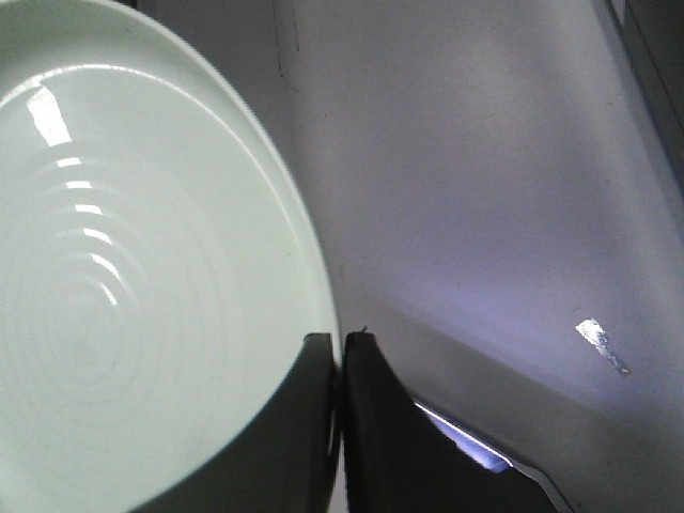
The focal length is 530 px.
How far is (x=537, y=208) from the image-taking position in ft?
3.617

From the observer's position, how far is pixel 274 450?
7.2 centimetres

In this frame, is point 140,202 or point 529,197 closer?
point 140,202

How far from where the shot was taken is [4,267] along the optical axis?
0.557 feet

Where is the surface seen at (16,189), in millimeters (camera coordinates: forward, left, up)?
(167, 102, 16)

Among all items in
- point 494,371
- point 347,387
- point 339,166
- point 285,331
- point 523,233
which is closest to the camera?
point 347,387

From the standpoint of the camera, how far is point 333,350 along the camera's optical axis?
0.106 metres

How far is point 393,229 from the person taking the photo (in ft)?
3.936

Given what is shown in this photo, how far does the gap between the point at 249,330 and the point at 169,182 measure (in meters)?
0.048

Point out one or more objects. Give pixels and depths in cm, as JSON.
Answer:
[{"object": "plate", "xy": [139, 289], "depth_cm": 15.3}]

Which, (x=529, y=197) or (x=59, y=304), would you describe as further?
(x=529, y=197)

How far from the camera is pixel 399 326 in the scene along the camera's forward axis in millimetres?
1126

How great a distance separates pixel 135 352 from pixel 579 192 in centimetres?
100.0

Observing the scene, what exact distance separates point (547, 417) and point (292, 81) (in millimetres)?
981

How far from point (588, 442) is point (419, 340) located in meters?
0.353

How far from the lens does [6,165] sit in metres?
0.168

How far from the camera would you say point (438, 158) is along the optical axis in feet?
3.944

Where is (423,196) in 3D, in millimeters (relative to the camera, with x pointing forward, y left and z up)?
(1205, -187, 98)
